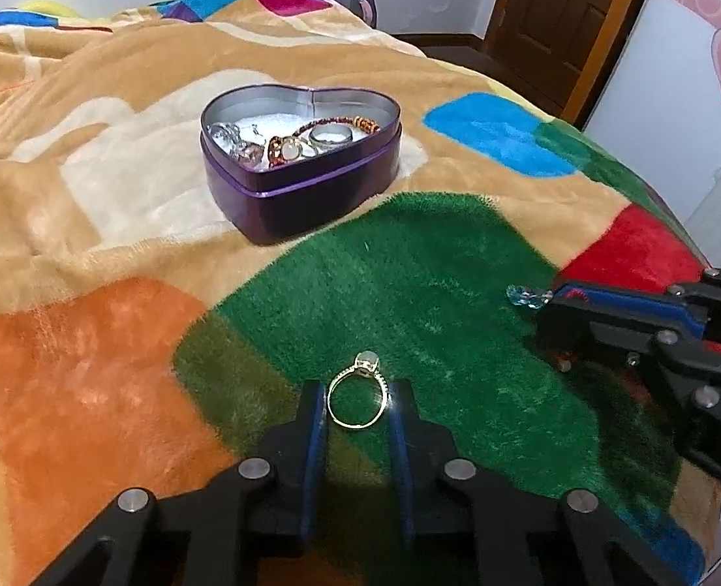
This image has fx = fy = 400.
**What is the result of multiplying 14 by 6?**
The product of 14 and 6 is 84.

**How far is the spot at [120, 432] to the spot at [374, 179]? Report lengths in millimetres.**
142 millimeters

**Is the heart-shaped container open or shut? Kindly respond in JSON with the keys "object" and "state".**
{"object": "heart-shaped container", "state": "open"}

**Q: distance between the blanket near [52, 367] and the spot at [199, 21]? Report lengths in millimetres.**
662 millimeters

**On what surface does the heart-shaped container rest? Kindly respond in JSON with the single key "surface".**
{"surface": "plush multicoloured blanket"}

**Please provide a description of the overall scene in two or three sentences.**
A black gripper in the foreground holds a gold-coloured ring with a pale stone, while another black gripper at the right holds a small, clear, sparkling item. Behind them, a purple heart-shaped container with several pieces of jewellery rests on a plush, multicoloured blanket. A brown door and pale walls are visible in the background.

